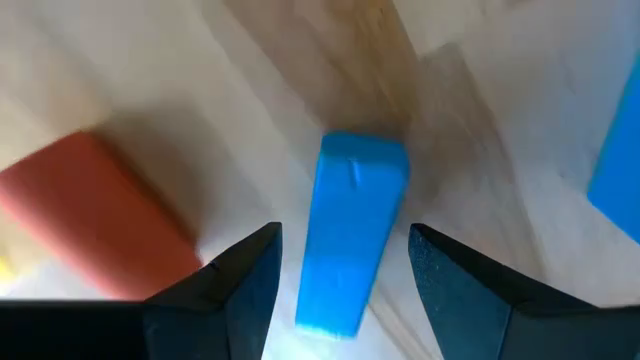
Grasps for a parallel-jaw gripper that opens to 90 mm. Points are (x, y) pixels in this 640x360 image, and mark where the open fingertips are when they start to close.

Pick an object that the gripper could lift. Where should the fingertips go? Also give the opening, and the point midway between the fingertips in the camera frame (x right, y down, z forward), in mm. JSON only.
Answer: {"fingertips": [[275, 225], [412, 249]], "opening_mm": 46, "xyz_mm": [7, 18, 107]}

